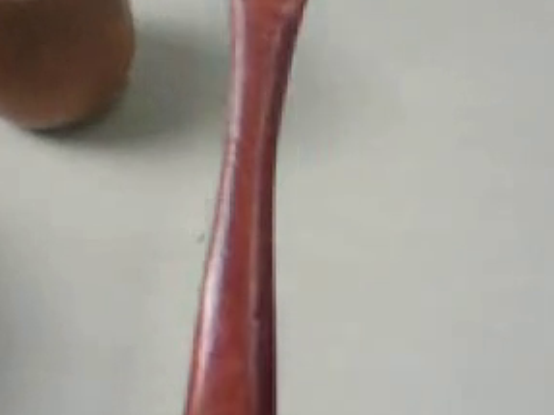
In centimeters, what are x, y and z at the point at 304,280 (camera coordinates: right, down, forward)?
(1.0, 2.7, 35.1)

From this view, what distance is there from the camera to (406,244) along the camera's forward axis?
0.36m

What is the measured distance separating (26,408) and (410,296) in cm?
14.2

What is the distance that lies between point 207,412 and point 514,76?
0.35 metres

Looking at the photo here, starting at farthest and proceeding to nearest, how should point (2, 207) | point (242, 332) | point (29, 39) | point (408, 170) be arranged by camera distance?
1. point (408, 170)
2. point (2, 207)
3. point (29, 39)
4. point (242, 332)

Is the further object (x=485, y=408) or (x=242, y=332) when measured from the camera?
(x=485, y=408)

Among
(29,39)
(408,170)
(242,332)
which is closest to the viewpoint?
(242,332)

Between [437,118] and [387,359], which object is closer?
[387,359]

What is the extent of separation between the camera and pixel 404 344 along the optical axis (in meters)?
0.34

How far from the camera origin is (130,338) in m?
0.33

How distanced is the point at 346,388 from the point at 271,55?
221 mm

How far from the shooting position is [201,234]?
0.36m

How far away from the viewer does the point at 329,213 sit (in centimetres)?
37.1

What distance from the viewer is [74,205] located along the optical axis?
36.4cm

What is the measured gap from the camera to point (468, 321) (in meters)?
0.35

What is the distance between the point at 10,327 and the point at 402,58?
0.673ft

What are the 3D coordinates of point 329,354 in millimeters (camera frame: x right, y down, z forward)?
(18, 52, 334)

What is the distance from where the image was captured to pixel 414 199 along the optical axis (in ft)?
1.24

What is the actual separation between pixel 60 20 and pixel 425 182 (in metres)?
0.15

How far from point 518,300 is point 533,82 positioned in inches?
4.45

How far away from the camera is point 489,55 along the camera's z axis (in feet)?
1.41

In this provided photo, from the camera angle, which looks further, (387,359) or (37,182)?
(37,182)

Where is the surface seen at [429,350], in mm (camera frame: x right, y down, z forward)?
(54, 51, 338)
